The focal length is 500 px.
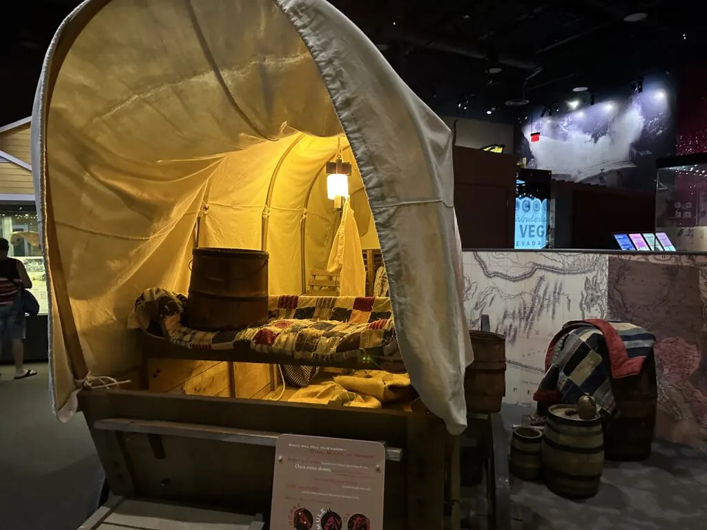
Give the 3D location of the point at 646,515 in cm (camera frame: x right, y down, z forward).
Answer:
(164, 140, 280)

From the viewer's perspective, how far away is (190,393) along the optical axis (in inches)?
102

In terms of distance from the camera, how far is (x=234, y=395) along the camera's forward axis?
117 inches

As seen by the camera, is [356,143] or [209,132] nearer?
[356,143]

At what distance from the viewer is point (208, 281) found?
233 cm

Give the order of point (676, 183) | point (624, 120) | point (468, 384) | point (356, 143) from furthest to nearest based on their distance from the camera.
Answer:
1. point (624, 120)
2. point (676, 183)
3. point (468, 384)
4. point (356, 143)

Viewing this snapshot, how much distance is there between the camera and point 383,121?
4.71 ft

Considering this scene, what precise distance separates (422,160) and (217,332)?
1.30 meters

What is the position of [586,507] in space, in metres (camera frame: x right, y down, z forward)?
(1.35, 1.40, 2.89)

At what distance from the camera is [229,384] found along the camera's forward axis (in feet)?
9.73

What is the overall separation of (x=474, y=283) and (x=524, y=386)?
1060 millimetres

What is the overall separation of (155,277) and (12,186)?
510cm

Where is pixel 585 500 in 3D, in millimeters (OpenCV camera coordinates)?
(1374, 1398, 2963)

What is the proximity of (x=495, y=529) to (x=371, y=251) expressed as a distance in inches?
112

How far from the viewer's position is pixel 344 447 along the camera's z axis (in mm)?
1506

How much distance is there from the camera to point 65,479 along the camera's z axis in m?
3.22

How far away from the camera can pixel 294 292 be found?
163 inches

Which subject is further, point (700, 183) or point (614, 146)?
point (614, 146)

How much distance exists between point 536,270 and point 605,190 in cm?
568

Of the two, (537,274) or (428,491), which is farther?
(537,274)

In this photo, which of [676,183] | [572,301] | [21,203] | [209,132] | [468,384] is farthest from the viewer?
[676,183]

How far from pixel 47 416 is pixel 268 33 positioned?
4219 mm

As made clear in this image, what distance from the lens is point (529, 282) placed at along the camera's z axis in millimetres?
4512
